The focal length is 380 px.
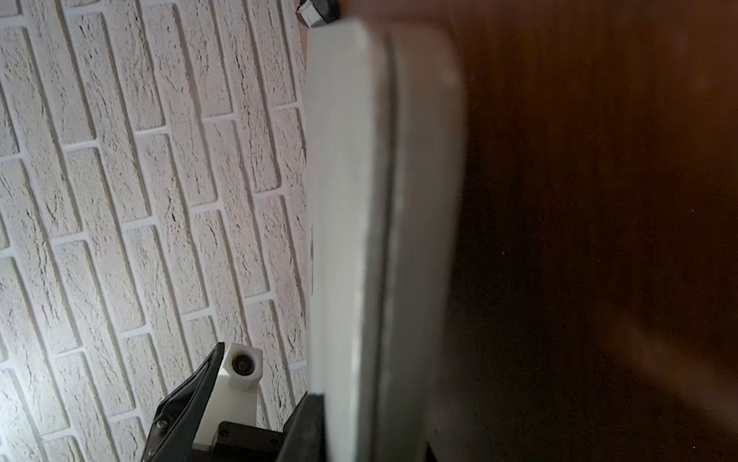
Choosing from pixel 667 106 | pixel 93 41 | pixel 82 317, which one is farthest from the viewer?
pixel 82 317

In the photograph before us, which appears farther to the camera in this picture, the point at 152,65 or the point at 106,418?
the point at 106,418

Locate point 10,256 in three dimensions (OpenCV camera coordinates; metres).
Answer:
(-0.476, 0.030, 0.506)

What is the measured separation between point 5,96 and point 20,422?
1.368ft

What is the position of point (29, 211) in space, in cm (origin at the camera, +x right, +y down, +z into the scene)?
(-44.9, -2.5, 50.1)

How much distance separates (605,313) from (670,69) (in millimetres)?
28

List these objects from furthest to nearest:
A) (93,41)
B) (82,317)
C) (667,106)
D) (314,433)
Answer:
(82,317)
(93,41)
(314,433)
(667,106)

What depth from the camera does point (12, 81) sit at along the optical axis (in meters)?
0.47

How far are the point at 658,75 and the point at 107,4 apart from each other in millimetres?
627

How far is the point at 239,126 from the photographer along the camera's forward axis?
543 mm

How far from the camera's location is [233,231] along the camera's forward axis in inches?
22.34

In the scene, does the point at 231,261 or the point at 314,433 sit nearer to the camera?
the point at 314,433

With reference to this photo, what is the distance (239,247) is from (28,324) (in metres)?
0.29

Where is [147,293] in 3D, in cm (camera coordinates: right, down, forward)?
(-32.0, 8.1, 55.6)

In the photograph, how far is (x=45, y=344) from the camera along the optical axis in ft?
1.76

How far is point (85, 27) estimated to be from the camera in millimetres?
473

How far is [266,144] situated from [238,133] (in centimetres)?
4.2

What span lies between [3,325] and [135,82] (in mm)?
353

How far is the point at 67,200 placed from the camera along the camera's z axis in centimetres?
50.8

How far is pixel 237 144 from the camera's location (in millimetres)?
546

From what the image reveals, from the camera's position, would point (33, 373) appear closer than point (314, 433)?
No

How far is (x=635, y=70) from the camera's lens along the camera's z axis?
0.125ft

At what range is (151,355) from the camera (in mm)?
575
